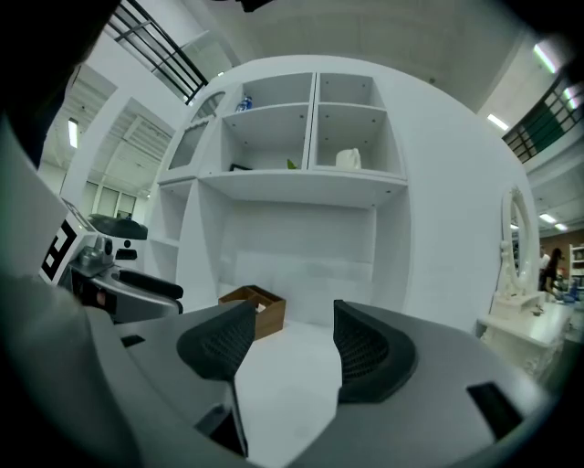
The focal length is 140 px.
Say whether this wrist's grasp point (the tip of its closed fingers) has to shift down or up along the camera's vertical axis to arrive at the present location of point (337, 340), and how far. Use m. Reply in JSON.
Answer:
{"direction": "down", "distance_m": 0.027}

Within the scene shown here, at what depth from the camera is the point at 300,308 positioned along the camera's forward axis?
1.669ft

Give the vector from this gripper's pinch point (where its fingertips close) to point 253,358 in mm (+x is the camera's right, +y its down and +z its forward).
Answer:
(-93, 263, 162)

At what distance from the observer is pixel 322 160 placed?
2.007 feet

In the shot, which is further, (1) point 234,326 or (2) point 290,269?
(2) point 290,269

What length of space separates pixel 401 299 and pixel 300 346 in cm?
31.6

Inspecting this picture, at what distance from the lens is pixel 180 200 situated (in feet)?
1.96

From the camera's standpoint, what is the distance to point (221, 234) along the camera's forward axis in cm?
60.7

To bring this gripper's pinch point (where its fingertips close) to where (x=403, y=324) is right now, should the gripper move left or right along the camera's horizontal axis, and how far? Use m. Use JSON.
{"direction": "right", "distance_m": 0.059}

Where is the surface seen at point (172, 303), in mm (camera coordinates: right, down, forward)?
(-121, 72, 104)

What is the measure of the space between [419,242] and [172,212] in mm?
980

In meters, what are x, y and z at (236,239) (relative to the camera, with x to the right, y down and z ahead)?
(-0.282, 0.035, 0.664)

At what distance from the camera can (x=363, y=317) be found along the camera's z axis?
0.209 feet

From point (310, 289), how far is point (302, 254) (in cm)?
15.1

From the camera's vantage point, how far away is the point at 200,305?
48.3 centimetres

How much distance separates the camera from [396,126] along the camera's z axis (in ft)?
1.09

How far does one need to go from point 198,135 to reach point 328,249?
2.523 feet

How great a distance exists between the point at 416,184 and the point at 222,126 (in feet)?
2.52

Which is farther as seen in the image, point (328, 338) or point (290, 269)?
point (290, 269)

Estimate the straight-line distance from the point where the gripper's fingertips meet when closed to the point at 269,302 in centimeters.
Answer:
36.8

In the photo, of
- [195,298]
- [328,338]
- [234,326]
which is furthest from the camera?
[195,298]

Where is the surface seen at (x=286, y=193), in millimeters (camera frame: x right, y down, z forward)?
(-22, -151, 513)

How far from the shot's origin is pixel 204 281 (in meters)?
0.52

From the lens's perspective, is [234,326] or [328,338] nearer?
[234,326]

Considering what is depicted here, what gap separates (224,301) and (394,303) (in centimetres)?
55.7

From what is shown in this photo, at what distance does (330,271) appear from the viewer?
22.01 inches

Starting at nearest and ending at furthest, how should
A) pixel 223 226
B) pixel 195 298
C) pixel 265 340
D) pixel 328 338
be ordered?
pixel 265 340 < pixel 328 338 < pixel 195 298 < pixel 223 226
